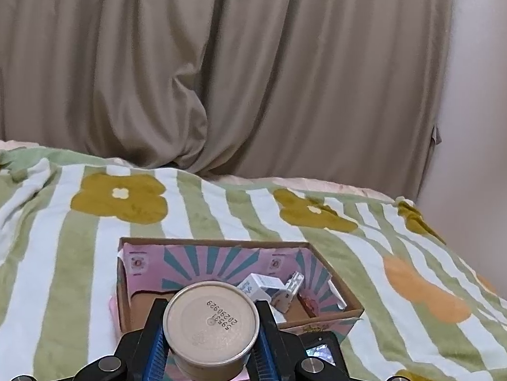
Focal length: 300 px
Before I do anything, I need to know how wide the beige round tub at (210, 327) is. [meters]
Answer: A gripper closing on the beige round tub at (210, 327) needs an opening of about 0.033 meters.
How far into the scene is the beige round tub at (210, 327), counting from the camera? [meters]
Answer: In camera coordinates, the beige round tub at (210, 327) has a depth of 0.099 meters.
